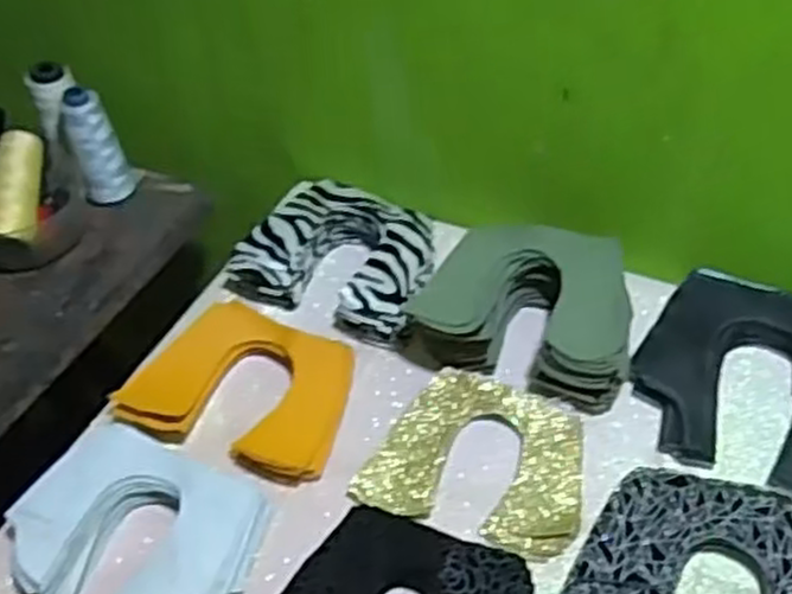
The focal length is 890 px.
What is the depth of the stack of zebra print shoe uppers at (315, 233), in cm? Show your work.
Edge pixels: (254, 225), (423, 286)
Physical size ≈ 15.7 cm
Size in the image = sqrt((423 - 254)^2 + (286 - 225)^2) = 180 px
Distance from the camera = focal length * physical size / size in the image = 890 * 15.7 / 180 = 77.6 cm
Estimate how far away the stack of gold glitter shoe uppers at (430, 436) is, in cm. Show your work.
Edge pixels: (365, 462), (579, 532)
Physical size ≈ 17.1 cm
Size in the image = sqrt((579 - 365)^2 + (532 - 462)^2) = 225 px
Distance from the camera = focal length * physical size / size in the image = 890 * 17.1 / 225 = 67.6 cm
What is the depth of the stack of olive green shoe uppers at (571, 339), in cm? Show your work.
Edge pixels: (408, 316), (632, 316)
Physical size ≈ 18.7 cm
Size in the image = 632 - 408 = 224 px
Distance from the camera = focal length * physical size / size in the image = 890 * 18.7 / 224 = 74.3 cm
